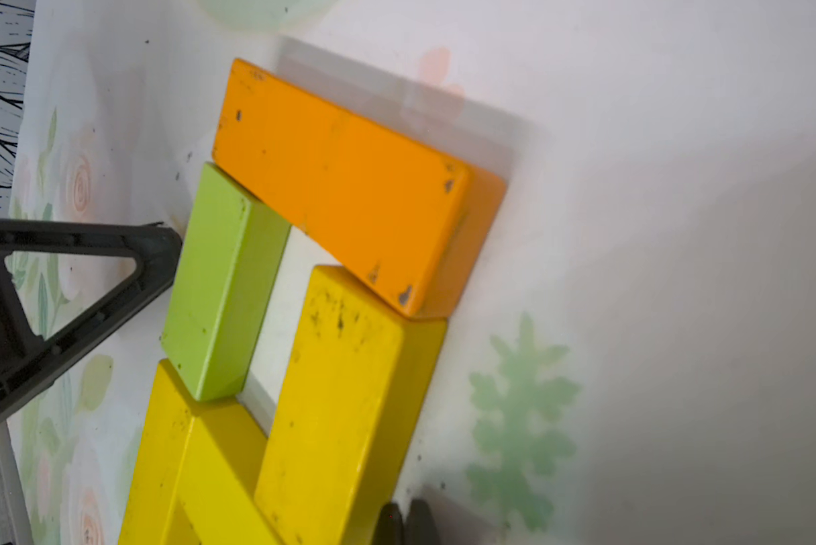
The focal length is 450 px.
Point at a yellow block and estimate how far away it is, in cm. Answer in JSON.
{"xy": [363, 357], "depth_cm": 9.2}
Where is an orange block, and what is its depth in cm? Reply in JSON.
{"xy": [390, 203], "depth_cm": 8.8}
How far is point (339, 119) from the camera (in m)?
0.098
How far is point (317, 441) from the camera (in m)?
0.100
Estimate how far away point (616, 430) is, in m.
0.073
